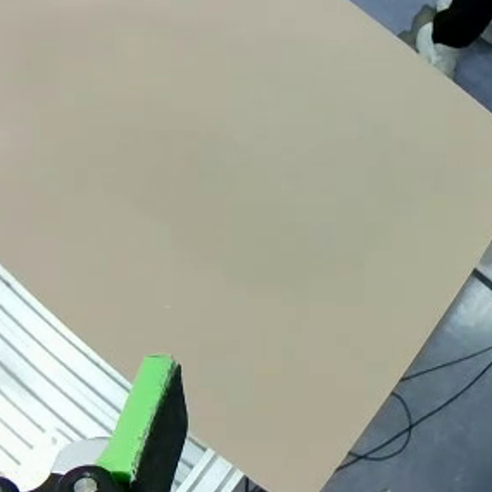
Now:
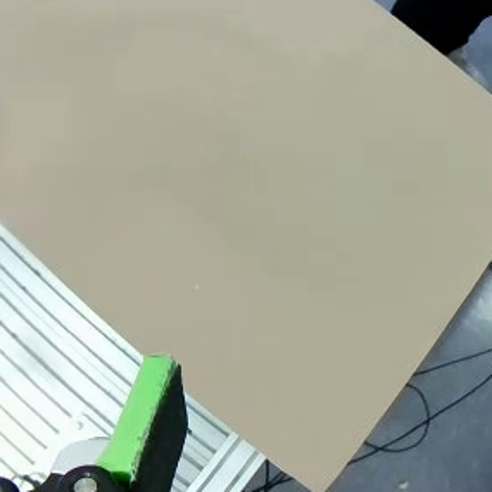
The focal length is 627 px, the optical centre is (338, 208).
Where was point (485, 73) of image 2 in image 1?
[465, 76]
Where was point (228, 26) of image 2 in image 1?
[203, 29]
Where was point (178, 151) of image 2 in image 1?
[151, 157]
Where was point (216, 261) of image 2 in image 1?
[191, 272]
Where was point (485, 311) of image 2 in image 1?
[467, 317]
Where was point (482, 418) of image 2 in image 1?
[465, 425]
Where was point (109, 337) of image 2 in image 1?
[83, 350]
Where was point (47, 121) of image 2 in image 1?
[16, 128]
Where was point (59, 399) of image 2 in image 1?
[32, 414]
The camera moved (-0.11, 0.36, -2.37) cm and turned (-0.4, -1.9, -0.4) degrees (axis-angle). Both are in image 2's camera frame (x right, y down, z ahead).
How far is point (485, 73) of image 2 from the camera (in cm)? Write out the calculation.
In image 1: (465, 76)
Lens distortion: too large to triangulate
Estimated depth ≈ 202.6 cm
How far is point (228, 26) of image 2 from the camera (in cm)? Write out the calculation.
In image 1: (203, 29)
Lens distortion: too large to triangulate
Estimated depth ≈ 84.8 cm
